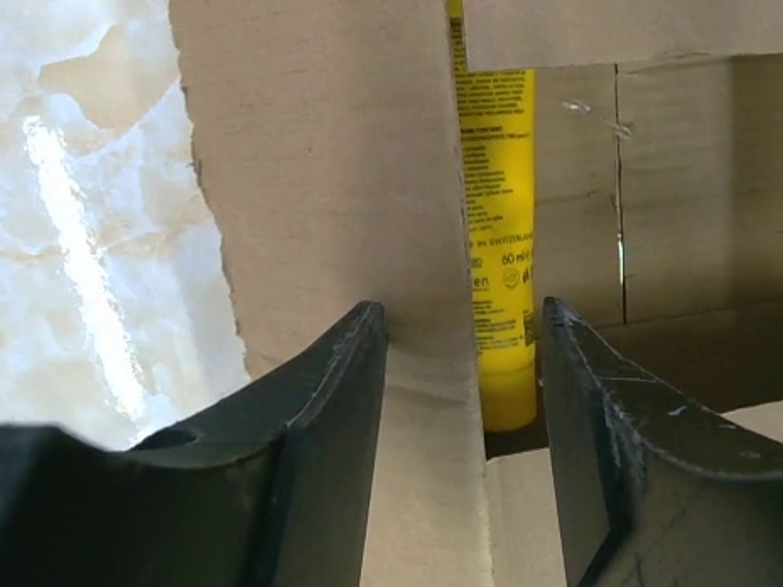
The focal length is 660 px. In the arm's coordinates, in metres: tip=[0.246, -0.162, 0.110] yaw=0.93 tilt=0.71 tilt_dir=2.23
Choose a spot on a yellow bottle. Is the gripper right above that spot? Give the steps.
Yellow bottle: pixel (495, 103)
Spot straight below the gripper: (461, 317)
Gap right in the image ~ 0.022 m
Gap up in the image ~ 0.048 m
Image right, in the arm's axes = (cos(yaw), sin(yaw)) = (cos(0.93), sin(0.93)) = (0.598, 0.802)
Image up, in the arm's axes = (-sin(yaw), cos(yaw)) = (-0.802, 0.598)
Move = gap right * image right + gap up * image up = 0.022 * (0.598, 0.802) + 0.048 * (-0.802, 0.598) = (-0.025, 0.046) m
Goal = tip + move = (0.246, -0.162) + (-0.025, 0.046) = (0.221, -0.116) m
Length of the move = sqrt((-0.025)**2 + 0.046**2) = 0.052 m
Lined up (within 0.02 m)? 0.052 >= 0.02, so no
